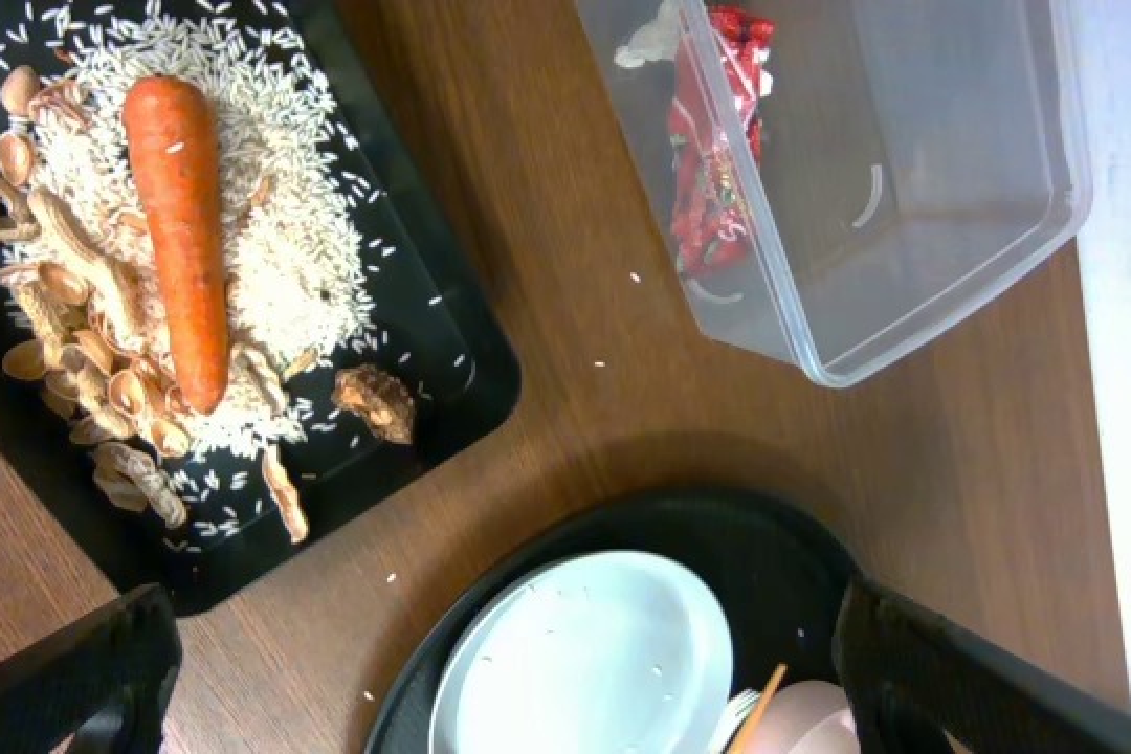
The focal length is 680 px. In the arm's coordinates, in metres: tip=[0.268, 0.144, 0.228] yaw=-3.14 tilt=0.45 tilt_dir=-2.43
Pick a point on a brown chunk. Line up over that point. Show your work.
Brown chunk: at (373, 396)
Going straight down, the gripper lands at: (334, 371)
Offset right in the picture ≈ 0.015 m
Offset up in the picture ≈ -0.011 m
Picture right, in the arm's axes = (cos(yaw), sin(yaw)) = (cos(-3.14), sin(-3.14)) = (-1.000, -0.002)
Picture up, in the arm's axes = (-sin(yaw), cos(yaw)) = (0.002, -1.000)
Move = offset right * picture right + offset up * picture up = 0.015 * (-1.000, -0.002) + (-0.011) * (0.002, -1.000) = (-0.015, 0.011) m
Target = tip + move = (0.268, 0.144) + (-0.015, 0.011) = (0.253, 0.155) m
Distance to move = sqrt((-0.015)^2 + 0.011^2) = 0.019 m
Lined up before moving (within 0.02 m)? 0.019 < 0.02, so yes
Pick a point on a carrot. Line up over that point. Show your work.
Carrot: at (168, 112)
Going straight down, the gripper lands at: (334, 371)
Offset right in the picture ≈ -0.060 m
Offset up in the picture ≈ 0.103 m
Picture right, in the arm's axes = (cos(yaw), sin(yaw)) = (cos(-3.14), sin(-3.14)) = (-1.000, -0.002)
Picture up, in the arm's axes = (-sin(yaw), cos(yaw)) = (0.002, -1.000)
Move = offset right * picture right + offset up * picture up = -0.060 * (-1.000, -0.002) + 0.103 * (0.002, -1.000) = (0.060, -0.103) m
Target = tip + move = (0.268, 0.144) + (0.060, -0.103) = (0.328, 0.041) m
Distance to move = sqrt(0.060^2 + (-0.103)^2) = 0.119 m
Lined up before moving (within 0.02 m)? 0.119 >= 0.02, so no
